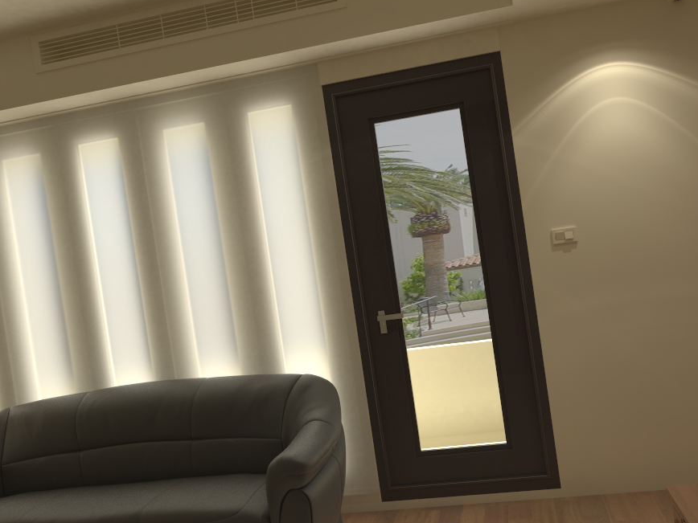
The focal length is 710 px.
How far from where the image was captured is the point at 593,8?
3747 mm

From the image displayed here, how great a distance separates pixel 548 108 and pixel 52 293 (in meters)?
3.16

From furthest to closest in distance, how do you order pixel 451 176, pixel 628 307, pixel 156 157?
pixel 156 157
pixel 451 176
pixel 628 307

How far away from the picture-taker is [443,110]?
3.98 m

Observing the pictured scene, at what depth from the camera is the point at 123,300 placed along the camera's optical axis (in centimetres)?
438

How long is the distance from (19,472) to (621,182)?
3.68m

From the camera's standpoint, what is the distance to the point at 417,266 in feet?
13.3

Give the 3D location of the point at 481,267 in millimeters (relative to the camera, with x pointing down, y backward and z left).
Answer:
(36, -3974, -742)

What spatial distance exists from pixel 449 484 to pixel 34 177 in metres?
3.11

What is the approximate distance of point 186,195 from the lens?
4.27m

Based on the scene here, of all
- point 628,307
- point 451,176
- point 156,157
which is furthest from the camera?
point 156,157

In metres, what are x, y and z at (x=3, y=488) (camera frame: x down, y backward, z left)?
(1.29, -4.10, 1.96)

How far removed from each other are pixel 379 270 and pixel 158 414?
4.77 ft

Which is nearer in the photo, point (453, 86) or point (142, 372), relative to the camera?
point (453, 86)

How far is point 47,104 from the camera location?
4.21 metres

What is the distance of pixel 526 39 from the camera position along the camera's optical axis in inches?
151

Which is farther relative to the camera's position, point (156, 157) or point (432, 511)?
point (156, 157)

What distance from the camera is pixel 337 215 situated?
4069 millimetres

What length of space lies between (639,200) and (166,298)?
2.76 m

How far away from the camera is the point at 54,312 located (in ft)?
14.7

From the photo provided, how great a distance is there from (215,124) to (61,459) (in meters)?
2.08

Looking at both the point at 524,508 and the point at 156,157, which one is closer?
the point at 524,508

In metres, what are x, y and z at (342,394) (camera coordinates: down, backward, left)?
(0.77, -4.10, 0.04)
